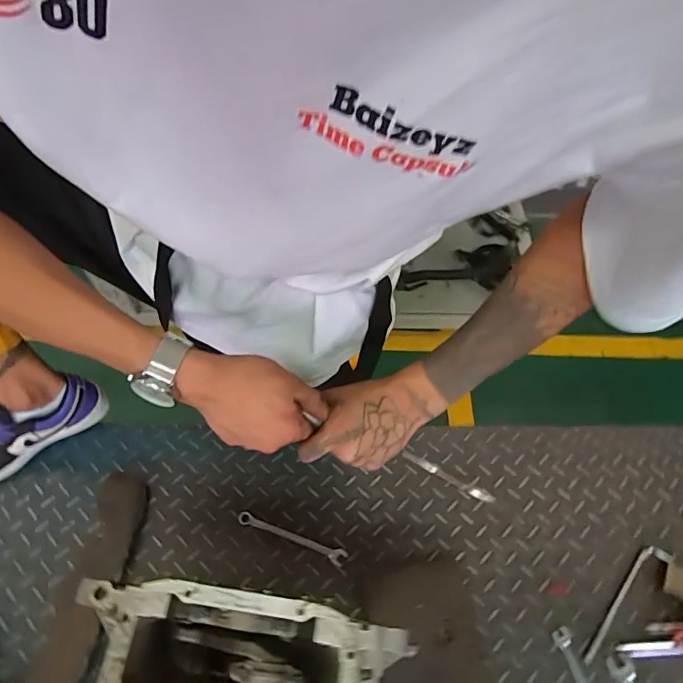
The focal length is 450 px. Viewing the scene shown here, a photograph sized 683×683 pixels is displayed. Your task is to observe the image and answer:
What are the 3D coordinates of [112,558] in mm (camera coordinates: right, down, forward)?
(-337, 321, 602)

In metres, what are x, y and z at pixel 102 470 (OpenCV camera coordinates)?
(-0.392, 0.216, 0.688)

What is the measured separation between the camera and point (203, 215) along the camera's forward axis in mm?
306

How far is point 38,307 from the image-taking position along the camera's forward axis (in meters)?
0.305

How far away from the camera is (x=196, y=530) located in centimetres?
65.4

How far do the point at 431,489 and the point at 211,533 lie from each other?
355 millimetres

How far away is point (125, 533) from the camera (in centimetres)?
62.8

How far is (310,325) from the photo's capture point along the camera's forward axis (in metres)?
0.470

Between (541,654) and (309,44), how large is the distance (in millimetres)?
745

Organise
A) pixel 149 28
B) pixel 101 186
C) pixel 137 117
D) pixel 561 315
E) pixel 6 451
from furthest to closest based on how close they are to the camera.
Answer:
pixel 6 451
pixel 561 315
pixel 101 186
pixel 137 117
pixel 149 28

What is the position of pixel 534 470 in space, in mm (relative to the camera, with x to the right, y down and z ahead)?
(311, 219, 744)

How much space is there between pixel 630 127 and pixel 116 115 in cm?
26.0

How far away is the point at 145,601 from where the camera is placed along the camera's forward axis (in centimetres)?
36.9

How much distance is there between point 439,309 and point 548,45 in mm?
1543

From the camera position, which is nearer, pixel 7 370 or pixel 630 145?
pixel 630 145

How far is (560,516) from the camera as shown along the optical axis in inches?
28.02

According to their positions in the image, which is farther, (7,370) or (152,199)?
(7,370)

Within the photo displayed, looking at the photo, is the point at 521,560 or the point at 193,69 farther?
the point at 521,560

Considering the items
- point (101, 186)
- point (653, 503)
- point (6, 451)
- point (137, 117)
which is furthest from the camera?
point (653, 503)

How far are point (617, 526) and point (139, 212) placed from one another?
2.580 ft

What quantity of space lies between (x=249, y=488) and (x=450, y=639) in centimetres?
35.6

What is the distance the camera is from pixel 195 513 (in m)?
0.667

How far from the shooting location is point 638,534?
2.317ft
